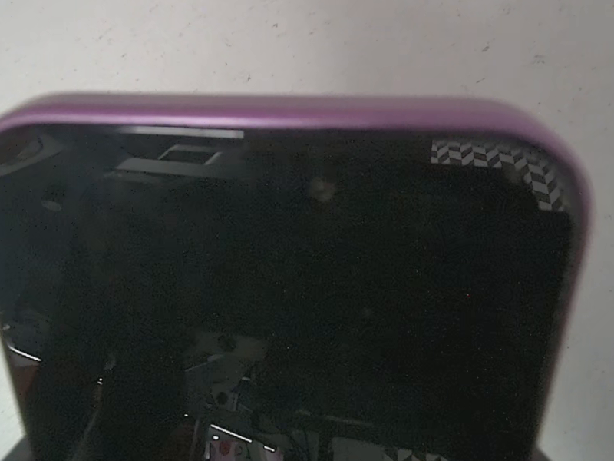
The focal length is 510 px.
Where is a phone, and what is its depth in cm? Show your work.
Pixel: (280, 282)
Opposite edges: (3, 343), (557, 350)
Span in pixels = sqrt((557 - 3)^2 + (350 - 343)^2) = 554 px
Real span ≈ 7.1 cm
Depth = focal length * real span / span in pixels = 510 * 7.1 / 554 = 6.5 cm
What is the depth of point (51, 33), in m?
0.21
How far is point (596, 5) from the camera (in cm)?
20.1
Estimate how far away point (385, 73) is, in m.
0.20
